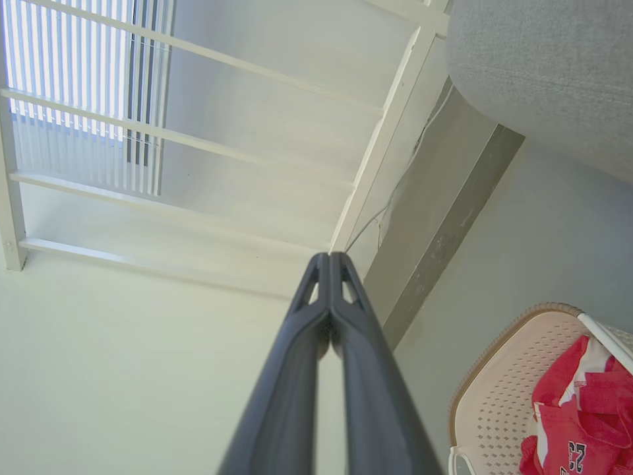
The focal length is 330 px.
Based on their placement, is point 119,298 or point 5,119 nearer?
point 5,119

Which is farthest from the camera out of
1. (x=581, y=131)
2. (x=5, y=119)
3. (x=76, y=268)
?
(x=76, y=268)

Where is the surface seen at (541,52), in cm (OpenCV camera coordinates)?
(15.7, -12.9, 21.6)

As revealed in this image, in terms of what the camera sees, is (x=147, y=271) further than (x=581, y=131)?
Yes

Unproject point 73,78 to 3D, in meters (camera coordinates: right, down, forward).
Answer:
(-0.552, -0.361, 0.715)

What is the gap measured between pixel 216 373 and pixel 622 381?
0.887 meters

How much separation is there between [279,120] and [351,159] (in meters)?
0.248

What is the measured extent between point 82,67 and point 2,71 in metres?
0.147

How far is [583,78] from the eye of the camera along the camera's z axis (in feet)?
0.612

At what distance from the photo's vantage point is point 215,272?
37.92 inches

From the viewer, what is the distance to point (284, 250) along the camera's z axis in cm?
105.4

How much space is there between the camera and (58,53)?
68.3 cm

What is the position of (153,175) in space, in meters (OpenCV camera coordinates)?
(-0.486, -0.186, 0.966)

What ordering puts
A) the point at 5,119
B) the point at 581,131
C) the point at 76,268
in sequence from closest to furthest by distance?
the point at 581,131 → the point at 5,119 → the point at 76,268

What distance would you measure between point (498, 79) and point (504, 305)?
453mm

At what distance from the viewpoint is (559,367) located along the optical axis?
1.329ft

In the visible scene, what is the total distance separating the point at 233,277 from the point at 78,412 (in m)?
0.513

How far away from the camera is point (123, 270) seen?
36.92 inches

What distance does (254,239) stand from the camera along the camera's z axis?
103.6 cm

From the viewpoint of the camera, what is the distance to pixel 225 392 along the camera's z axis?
0.916 metres

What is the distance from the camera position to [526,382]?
44.0cm

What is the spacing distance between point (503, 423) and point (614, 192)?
36.9 cm

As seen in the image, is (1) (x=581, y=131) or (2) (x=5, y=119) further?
(2) (x=5, y=119)
